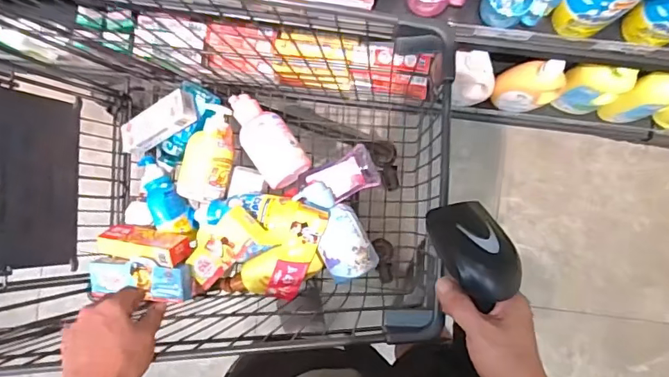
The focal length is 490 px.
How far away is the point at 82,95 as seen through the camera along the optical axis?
0.81 m

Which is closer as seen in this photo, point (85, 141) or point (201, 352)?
point (201, 352)

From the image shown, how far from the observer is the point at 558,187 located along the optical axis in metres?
1.25

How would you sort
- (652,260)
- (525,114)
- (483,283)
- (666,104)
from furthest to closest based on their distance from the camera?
(652,260) → (525,114) → (666,104) → (483,283)

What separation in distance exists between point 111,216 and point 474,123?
797 mm

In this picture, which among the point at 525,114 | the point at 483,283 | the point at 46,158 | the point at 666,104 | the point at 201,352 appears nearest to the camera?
the point at 483,283

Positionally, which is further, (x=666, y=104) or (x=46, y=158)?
(x=666, y=104)

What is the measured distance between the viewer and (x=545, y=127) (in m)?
1.19

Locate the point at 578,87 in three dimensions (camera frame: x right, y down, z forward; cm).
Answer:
(48.9, -19.9, 100.1)

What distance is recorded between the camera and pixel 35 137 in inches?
28.63

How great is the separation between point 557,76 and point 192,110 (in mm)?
672

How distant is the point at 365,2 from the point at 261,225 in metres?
0.38

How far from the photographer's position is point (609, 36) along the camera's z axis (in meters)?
0.83

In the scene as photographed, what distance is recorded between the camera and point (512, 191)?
1.27m

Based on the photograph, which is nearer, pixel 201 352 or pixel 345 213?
pixel 201 352

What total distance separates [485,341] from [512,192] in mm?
918

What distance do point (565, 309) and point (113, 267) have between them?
1.09 m

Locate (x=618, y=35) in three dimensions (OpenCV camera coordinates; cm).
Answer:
(46.2, -24.6, 82.2)

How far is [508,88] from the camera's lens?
3.308ft

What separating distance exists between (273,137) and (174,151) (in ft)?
0.64

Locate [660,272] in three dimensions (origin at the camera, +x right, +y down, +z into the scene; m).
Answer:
(0.837, 0.218, 1.247)

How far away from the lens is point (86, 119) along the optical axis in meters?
0.81

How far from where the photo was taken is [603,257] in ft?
4.11
